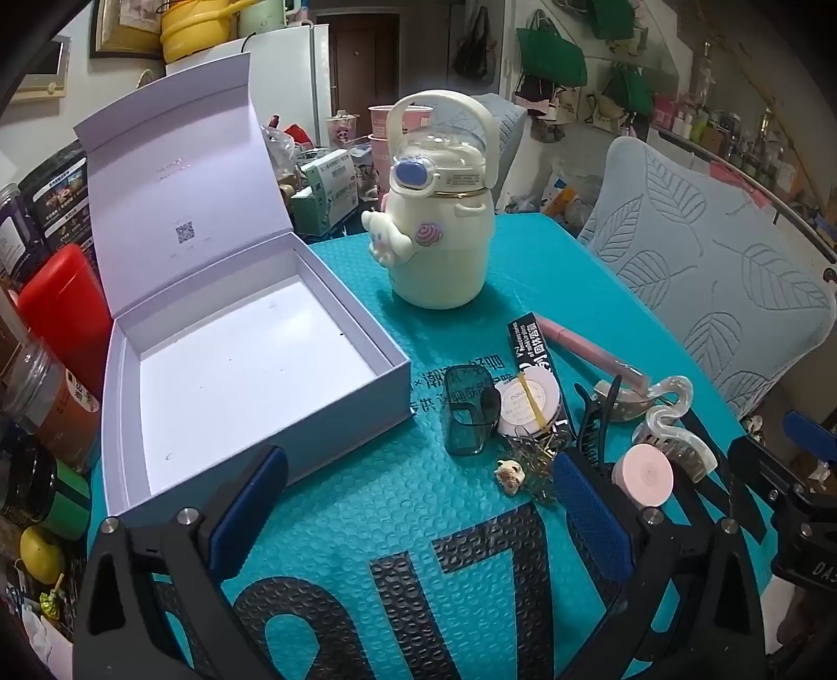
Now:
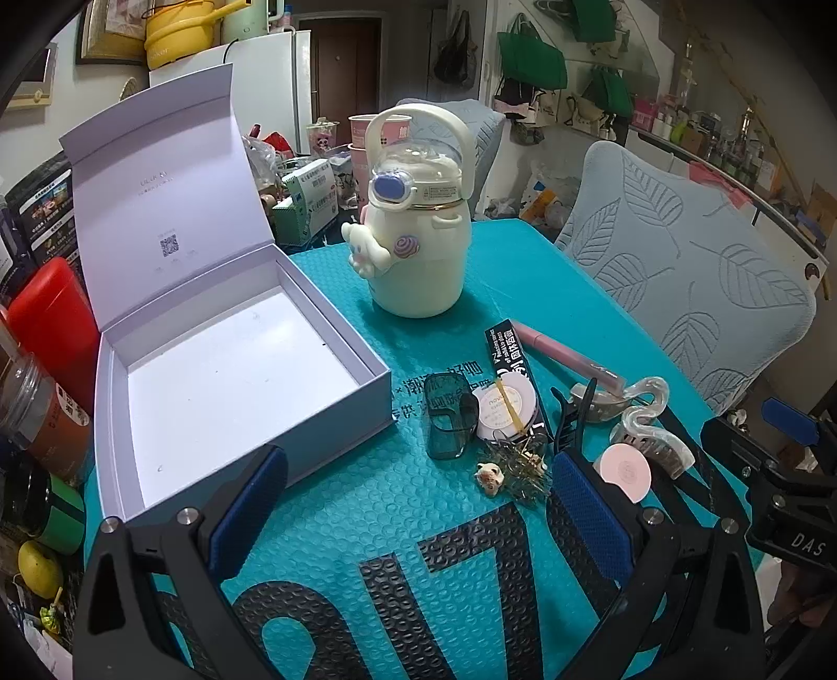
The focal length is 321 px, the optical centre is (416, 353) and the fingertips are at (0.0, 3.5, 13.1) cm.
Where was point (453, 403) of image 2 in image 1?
[473, 397]
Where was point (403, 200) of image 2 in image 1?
[425, 187]
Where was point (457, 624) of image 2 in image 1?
[469, 628]
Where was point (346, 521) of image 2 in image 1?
[358, 517]
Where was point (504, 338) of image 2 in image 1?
[527, 332]
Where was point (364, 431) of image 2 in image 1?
[381, 423]
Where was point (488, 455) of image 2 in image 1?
[508, 452]
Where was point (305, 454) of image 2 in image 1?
[318, 445]
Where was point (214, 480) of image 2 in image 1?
[217, 476]
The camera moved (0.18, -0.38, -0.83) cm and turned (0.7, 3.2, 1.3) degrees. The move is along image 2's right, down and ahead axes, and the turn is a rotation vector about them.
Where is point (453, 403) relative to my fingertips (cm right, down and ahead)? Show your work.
In image 1: (473, 397)
Lens distortion: small
Corrected for the turn = (473, 397) rotated by (-0.7, -3.2, -1.3) degrees = (456, 400)
Parallax in x = 456 − 453 = 3 px, too small to triangulate
Estimated depth ≈ 20.4 cm
Right of the camera = (x − centre x) × depth ÷ focal length = (453 − 416) × 20.4 ÷ 321 = 2.4 cm
Down from the camera = (y − centre y) × depth ÷ focal length = (403 − 353) × 20.4 ÷ 321 = 3.2 cm
Offset = (right, down, depth) − fingertips = (2.4, 3.2, 20.4) − (0.0, 3.5, 13.1) = (2.4, -0.3, 7.3) cm
If I closed now, would that point be between the fingertips? no
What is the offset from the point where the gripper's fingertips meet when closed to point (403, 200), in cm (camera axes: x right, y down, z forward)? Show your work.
In image 1: (425, 187)
Lens distortion: small
Corrected for the turn = (425, 187) rotated by (-0.7, -3.2, -1.3) degrees = (403, 192)
Parallax in y = 192 − 200 = -8 px, too small to triangulate
Estimated depth ≈ 21.4 cm
Right of the camera ≈ -1.0 cm
Down from the camera ≈ -11.1 cm
Offset = (right, down, depth) − fingertips = (-1.0, -11.1, 21.4) − (0.0, 3.5, 13.1) = (-1.0, -14.6, 8.3) cm
If I closed now, would that point be between the fingertips? no
